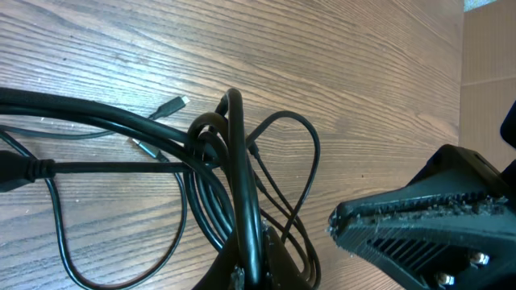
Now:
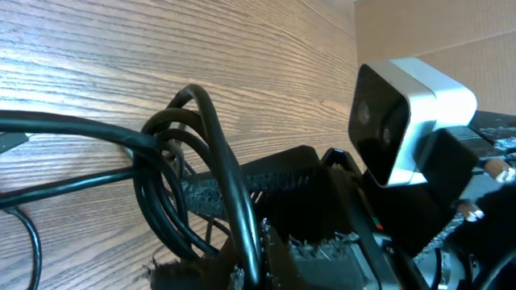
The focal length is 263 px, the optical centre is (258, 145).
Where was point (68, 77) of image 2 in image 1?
[220, 68]
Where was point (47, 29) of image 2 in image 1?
[213, 32]
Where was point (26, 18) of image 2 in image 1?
[202, 24]
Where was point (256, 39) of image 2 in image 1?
[361, 48]
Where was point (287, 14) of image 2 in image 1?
[392, 25]
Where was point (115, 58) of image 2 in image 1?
[251, 56]
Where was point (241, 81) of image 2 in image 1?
[343, 85]
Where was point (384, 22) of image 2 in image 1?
[501, 33]
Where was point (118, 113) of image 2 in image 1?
[248, 100]
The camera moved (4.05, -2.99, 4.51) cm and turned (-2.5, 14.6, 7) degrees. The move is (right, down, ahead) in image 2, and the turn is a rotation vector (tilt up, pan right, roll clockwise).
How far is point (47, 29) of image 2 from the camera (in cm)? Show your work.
Match in image 1: (213, 32)
Lens distortion: small
With the camera's turn undone = (213, 32) rotated by (2.5, -14.6, -7) degrees = (121, 19)
Shift in x = 121 − 47 = 74 px
Pixels from centre = 121 − 258 = -137 px
Depth = (focal length × move right − pixels from centre × move ahead) / shift = (263 × 4.05 − (-137) × 4.51) / 74 = (1065.15 − (-617.87)) / 74 = 1683.02 / 74 = 22.7 cm
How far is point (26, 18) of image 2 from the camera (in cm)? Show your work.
Match in image 1: (202, 24)
Lens distortion: small
With the camera's turn undone = (202, 24) rotated by (2.5, -14.6, -7) degrees = (106, 9)
Shift in x = 106 − 26 = 80 px
Pixels from centre = 106 − 258 = -152 px
Depth = (focal length × move right − pixels from centre × move ahead) / shift = (263 × 4.05 − (-152) × 4.51) / 80 = (1065.15 − (-685.52)) / 80 = 1750.67 / 80 = 21.9 cm
